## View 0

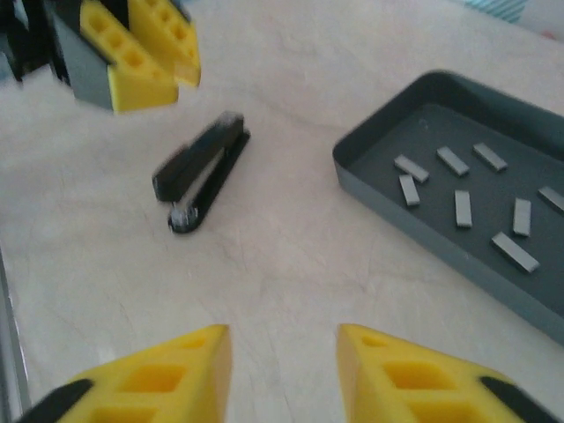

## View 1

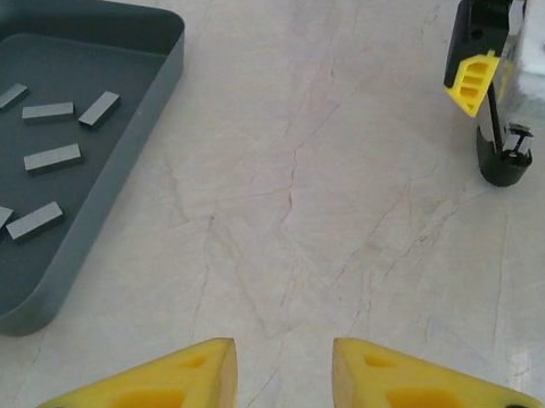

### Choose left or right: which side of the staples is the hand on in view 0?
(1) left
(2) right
1

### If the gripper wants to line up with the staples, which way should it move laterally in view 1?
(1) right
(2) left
2

